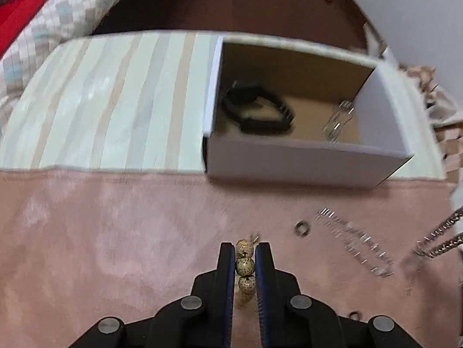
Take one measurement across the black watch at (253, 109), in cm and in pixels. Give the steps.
Physical size ≈ 7.5 cm
Endpoints: (226, 91), (286, 131)
Apparent size = √((286 − 226)² + (131 − 91)²) = 72 px
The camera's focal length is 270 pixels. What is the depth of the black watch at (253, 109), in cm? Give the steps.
Depth = focal length × physical size / apparent size = 270 × 7.5 / 72 = 28.1 cm
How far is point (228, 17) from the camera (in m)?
1.09
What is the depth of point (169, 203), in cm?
23.2
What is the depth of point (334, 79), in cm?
27.6
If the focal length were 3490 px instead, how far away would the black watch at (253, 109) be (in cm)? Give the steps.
Depth = focal length × physical size / apparent size = 3490 × 7.5 / 72 = 363.5 cm
